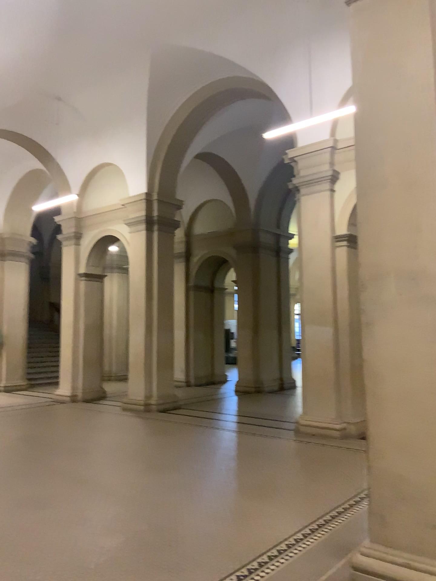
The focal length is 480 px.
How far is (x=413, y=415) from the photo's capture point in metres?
2.94

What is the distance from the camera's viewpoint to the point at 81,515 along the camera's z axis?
424cm

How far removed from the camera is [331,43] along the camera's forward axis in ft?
11.3

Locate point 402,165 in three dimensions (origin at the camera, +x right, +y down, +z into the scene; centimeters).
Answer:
(119, -76, 310)

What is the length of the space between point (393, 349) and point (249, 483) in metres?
2.65

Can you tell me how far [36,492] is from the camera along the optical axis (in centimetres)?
479

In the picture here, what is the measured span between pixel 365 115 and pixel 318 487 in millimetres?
3540

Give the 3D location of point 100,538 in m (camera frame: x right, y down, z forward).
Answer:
(-0.92, 1.99, 3.80)

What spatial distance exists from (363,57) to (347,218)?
1113 mm

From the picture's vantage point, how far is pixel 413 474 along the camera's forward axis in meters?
2.92

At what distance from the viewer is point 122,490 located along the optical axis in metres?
4.81

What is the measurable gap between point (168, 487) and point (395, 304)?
3.10 m

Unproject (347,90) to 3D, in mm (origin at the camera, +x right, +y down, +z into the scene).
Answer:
(911, -1353, 3379)

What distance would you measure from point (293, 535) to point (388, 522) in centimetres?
104

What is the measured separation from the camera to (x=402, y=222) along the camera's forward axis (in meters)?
3.08

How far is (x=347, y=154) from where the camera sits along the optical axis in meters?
3.34

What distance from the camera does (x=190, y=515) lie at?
4227mm
